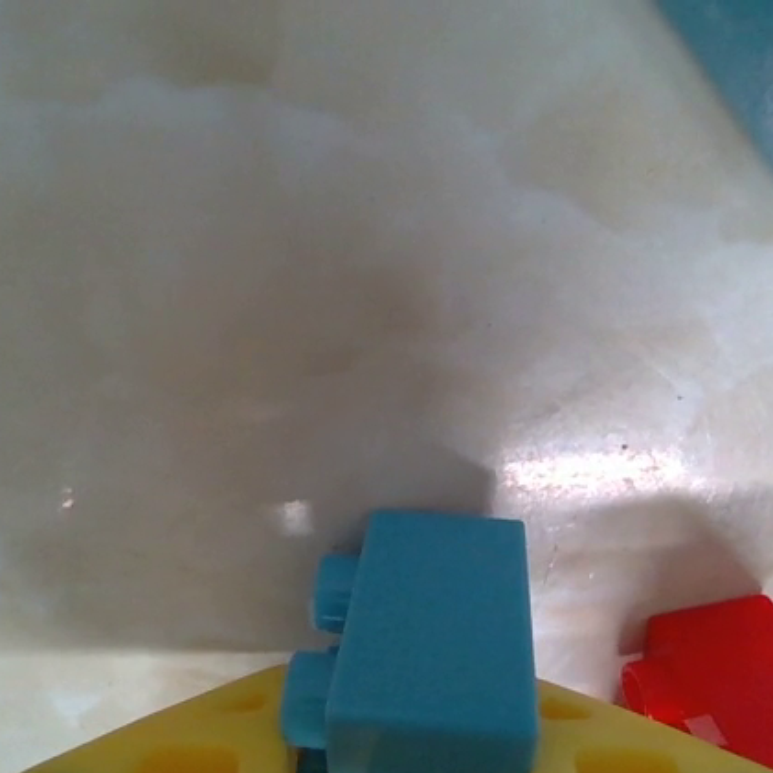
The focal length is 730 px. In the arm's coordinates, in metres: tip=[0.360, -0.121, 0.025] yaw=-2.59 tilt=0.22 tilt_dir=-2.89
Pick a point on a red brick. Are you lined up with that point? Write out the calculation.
Red brick: pixel (762, 707)
Spot straight below the gripper: (407, 710)
Offset right in the image ≈ 0.046 m
Offset up in the image ≈ -0.001 m
Image right, in the arm's axes = (cos(yaw), sin(yaw)) = (cos(-2.59), sin(-2.59)) = (-0.852, -0.524)
Image up, in the arm's axes = (-sin(yaw), cos(yaw)) = (0.524, -0.852)
Move = offset right × image right + offset up × image up = 0.046 × (-0.852, -0.524) + (-0.001) × (0.524, -0.852) = (-0.040, -0.023) m
Target = tip + move = (0.360, -0.121) + (-0.040, -0.023) = (0.320, -0.144) m
Distance to move = √((-0.040)² + (-0.023)²) = 0.046 m
Lined up (within 0.02 m)? 0.046 ≥ 0.02, so no
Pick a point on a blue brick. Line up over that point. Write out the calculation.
Blue brick: pixel (432, 634)
Spot straight below the gripper: (407, 710)
Offset right in the image ≈ -0.001 m
Offset up in the image ≈ 0.024 m
Image right, in the arm's axes = (cos(yaw), sin(yaw)) = (cos(-2.59), sin(-2.59)) = (-0.852, -0.524)
Image up, in the arm's axes = (-sin(yaw), cos(yaw)) = (0.524, -0.852)
Move = offset right × image right + offset up × image up = -0.001 × (-0.852, -0.524) + 0.024 × (0.524, -0.852) = (0.013, -0.020) m
Target = tip + move = (0.360, -0.121) + (0.013, -0.020) = (0.373, -0.141) m
Distance to move = √(0.013² + (-0.020)²) = 0.024 m
Already lined up (within 0.02 m)? 0.024 ≥ 0.02, so no
